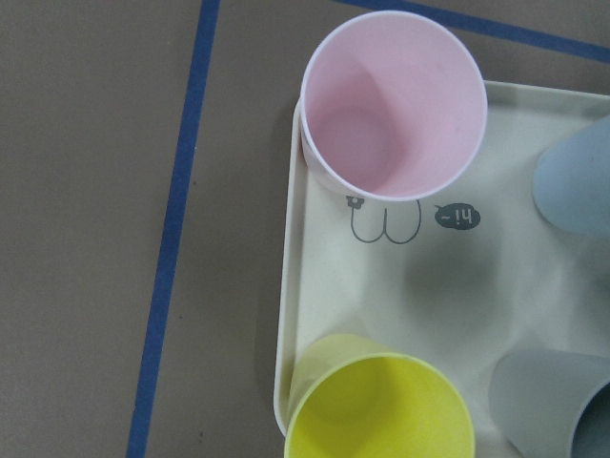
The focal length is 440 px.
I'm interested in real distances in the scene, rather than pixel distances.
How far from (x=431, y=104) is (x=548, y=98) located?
103mm

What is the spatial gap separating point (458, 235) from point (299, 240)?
3.75 inches

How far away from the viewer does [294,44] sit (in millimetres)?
257

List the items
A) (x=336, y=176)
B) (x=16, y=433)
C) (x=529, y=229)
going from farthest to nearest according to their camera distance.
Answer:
1. (x=529, y=229)
2. (x=16, y=433)
3. (x=336, y=176)

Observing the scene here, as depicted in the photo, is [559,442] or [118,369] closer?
[559,442]

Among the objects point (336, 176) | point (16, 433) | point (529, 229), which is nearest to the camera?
point (336, 176)

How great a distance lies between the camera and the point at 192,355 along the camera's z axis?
246 millimetres

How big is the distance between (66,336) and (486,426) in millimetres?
246

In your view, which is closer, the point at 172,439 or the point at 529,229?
the point at 172,439

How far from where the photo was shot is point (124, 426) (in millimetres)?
242

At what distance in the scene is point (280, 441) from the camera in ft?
0.827

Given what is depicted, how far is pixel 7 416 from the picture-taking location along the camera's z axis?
0.770 feet

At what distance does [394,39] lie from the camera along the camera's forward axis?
0.626 feet

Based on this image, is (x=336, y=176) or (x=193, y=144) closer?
(x=336, y=176)

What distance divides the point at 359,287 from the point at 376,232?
33 mm

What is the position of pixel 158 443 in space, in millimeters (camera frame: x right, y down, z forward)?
(-81, 116, 243)

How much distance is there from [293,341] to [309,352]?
0.049 feet

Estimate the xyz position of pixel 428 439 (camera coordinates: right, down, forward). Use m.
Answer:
(0.058, 0.098, 0.208)

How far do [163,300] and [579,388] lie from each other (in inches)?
8.16

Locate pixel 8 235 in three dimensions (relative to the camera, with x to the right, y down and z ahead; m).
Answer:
(-0.159, 0.002, 0.237)

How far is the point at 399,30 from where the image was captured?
18.4cm

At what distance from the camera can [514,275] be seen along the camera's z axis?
26.7 centimetres

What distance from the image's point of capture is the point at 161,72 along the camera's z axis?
24.8cm
